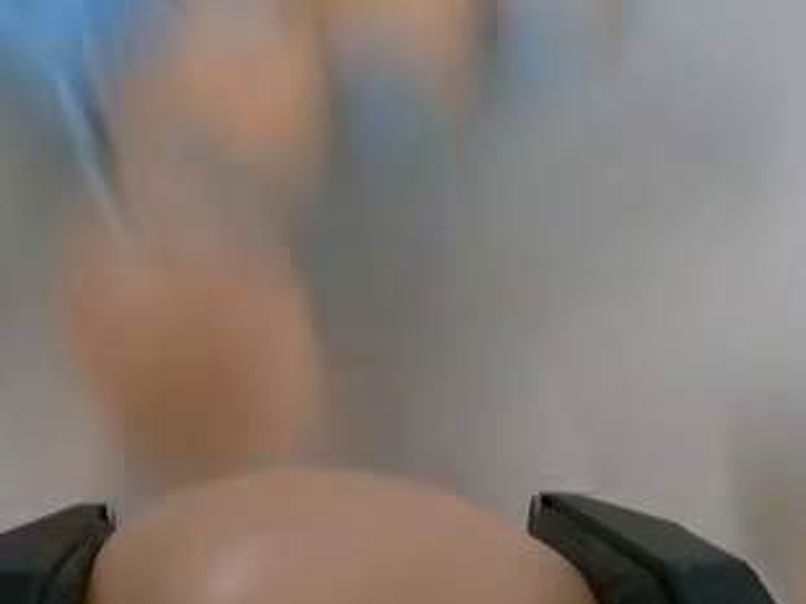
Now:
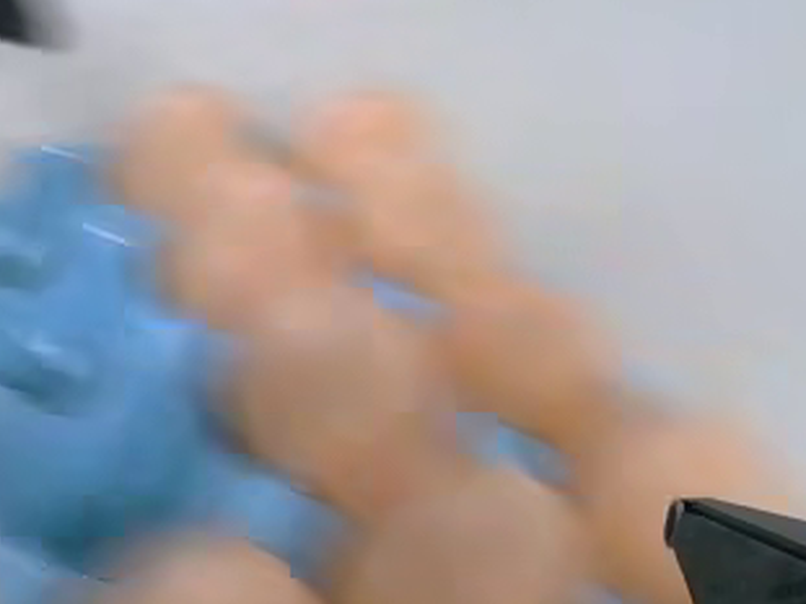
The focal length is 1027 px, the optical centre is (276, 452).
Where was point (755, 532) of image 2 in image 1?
on the gripper
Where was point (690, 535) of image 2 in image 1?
on the gripper
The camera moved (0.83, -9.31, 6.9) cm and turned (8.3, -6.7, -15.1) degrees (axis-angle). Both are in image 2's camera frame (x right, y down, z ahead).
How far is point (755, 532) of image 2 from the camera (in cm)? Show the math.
Match in image 1: it moves with the camera, so can't triangulate
Estimated depth ≈ 8.8 cm
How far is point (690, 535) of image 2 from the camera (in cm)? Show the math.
Match in image 1: it moves with the camera, so can't triangulate
Estimated depth ≈ 9.8 cm
